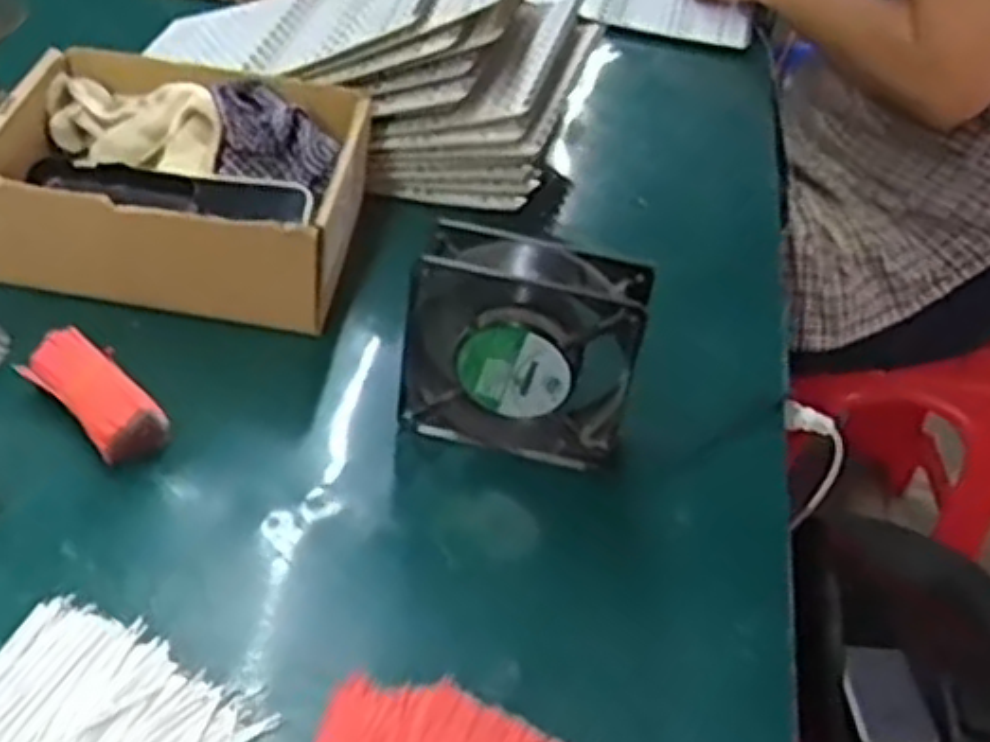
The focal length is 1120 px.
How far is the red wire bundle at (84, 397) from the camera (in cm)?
60.7
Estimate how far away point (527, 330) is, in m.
0.584
